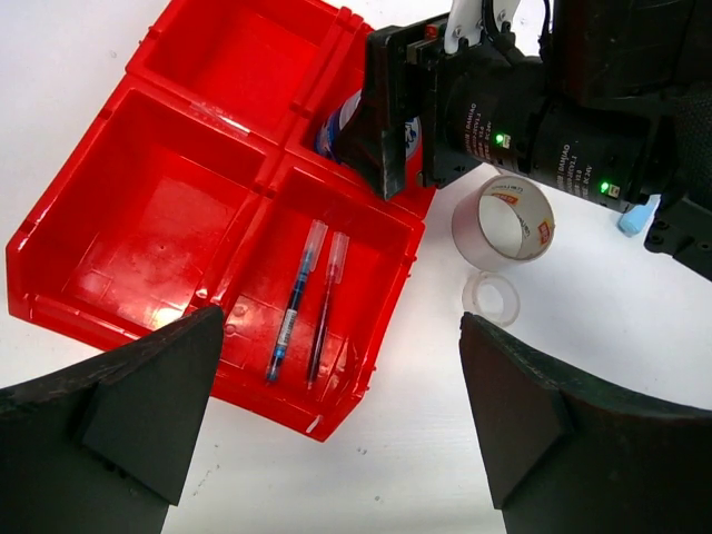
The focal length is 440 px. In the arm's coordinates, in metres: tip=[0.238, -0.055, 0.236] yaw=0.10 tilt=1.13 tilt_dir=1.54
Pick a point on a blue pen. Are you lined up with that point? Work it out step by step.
Blue pen: pixel (292, 317)
Spot straight below the gripper: (277, 350)
Gap right in the picture ≈ 0.011 m
Gap up in the picture ≈ 0.027 m
Picture right, in the arm's axes = (cos(yaw), sin(yaw)) = (cos(0.10), sin(0.10)) = (0.995, 0.100)
Picture up, in the arm's axes = (-sin(yaw), cos(yaw)) = (-0.100, 0.995)
Move = gap right * picture right + gap up * picture up = 0.011 * (0.995, 0.100) + 0.027 * (-0.100, 0.995) = (0.008, 0.028) m
Goal = tip + move = (0.238, -0.055) + (0.008, 0.028) = (0.246, -0.027) m
Distance to move = sqrt(0.008^2 + 0.028^2) = 0.029 m
Lined up (within 0.02 m)? 0.029 >= 0.02, so no
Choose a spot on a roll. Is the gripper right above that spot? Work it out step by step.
Roll: pixel (337, 125)
Spot straight below the gripper: (277, 350)
Gap right in the picture ≈ 0.029 m
Gap up in the picture ≈ 0.162 m
Picture right, in the arm's axes = (cos(yaw), sin(yaw)) = (cos(0.10), sin(0.10)) = (0.995, 0.100)
Picture up, in the arm's axes = (-sin(yaw), cos(yaw)) = (-0.100, 0.995)
Move = gap right * picture right + gap up * picture up = 0.029 * (0.995, 0.100) + 0.162 * (-0.100, 0.995) = (0.013, 0.164) m
Goal = tip + move = (0.238, -0.055) + (0.013, 0.164) = (0.251, 0.109) m
Distance to move = sqrt(0.013^2 + 0.164^2) = 0.165 m
Lined up (within 0.02 m)? 0.165 >= 0.02, so no
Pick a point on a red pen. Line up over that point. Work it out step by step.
Red pen: pixel (326, 312)
Spot straight below the gripper: (277, 350)
Gap right in the picture ≈ 0.041 m
Gap up in the picture ≈ 0.033 m
Picture right, in the arm's axes = (cos(yaw), sin(yaw)) = (cos(0.10), sin(0.10)) = (0.995, 0.100)
Picture up, in the arm's axes = (-sin(yaw), cos(yaw)) = (-0.100, 0.995)
Move = gap right * picture right + gap up * picture up = 0.041 * (0.995, 0.100) + 0.033 * (-0.100, 0.995) = (0.037, 0.037) m
Goal = tip + move = (0.238, -0.055) + (0.037, 0.037) = (0.275, -0.018) m
Distance to move = sqrt(0.037^2 + 0.037^2) = 0.052 m
Lined up before the move (within 0.02 m)? 0.052 >= 0.02, so no
